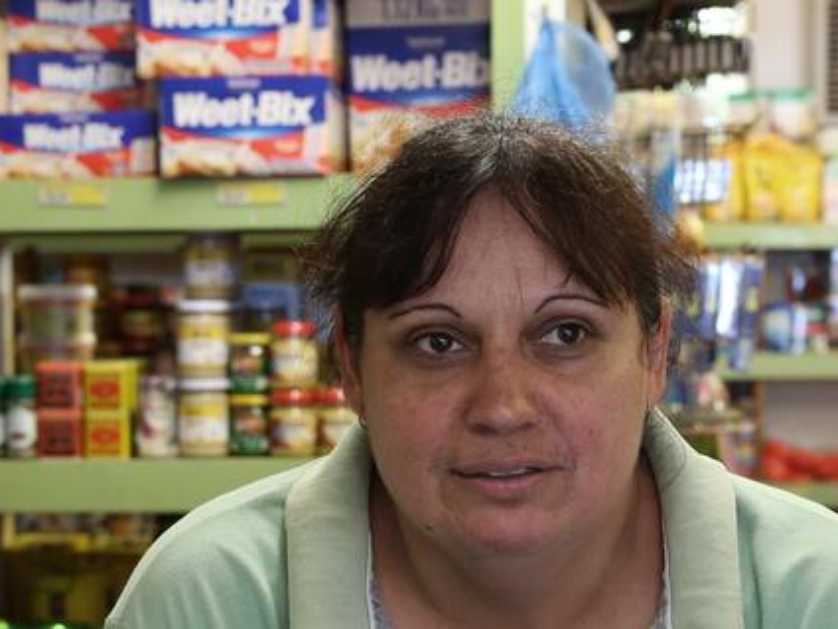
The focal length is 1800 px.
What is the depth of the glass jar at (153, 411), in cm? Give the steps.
Edges: (156, 375), (156, 458)
Physical size: about 15.0 cm
Size in pixels = 458 - 375 = 83 px
Depth = focal length * physical size / size in pixels = 1800 * 15.0 / 83 = 325.3 cm
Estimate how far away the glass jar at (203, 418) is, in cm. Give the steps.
Edges: (202, 378), (202, 457)
Physical size: about 14.1 cm
Size in pixels = 457 - 378 = 79 px
Depth = focal length * physical size / size in pixels = 1800 * 14.1 / 79 = 321.3 cm
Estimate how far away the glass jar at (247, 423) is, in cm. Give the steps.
Edges: (249, 392), (249, 457)
Physical size: about 11.6 cm
Size in pixels = 457 - 392 = 65 px
Depth = focal length * physical size / size in pixels = 1800 * 11.6 / 65 = 321.2 cm
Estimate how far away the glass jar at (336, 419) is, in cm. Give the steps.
Edges: (331, 386), (331, 451)
Physical size: about 11.7 cm
Size in pixels = 451 - 386 = 65 px
Depth = focal length * physical size / size in pixels = 1800 * 11.7 / 65 = 324.0 cm
